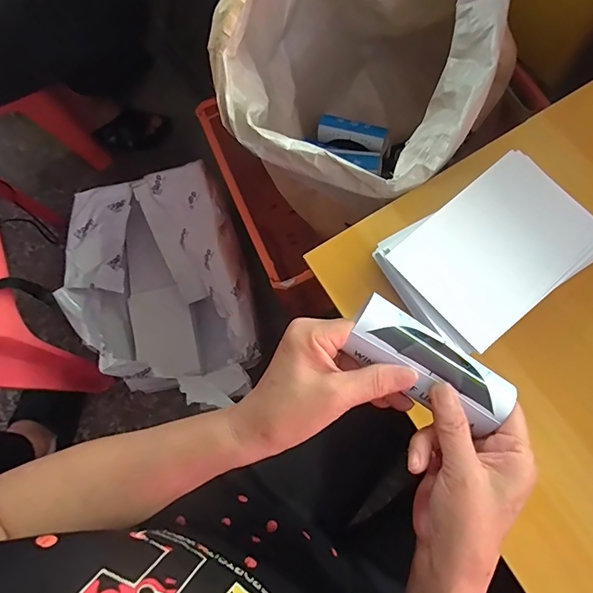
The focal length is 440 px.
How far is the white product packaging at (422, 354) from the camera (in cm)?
29.9
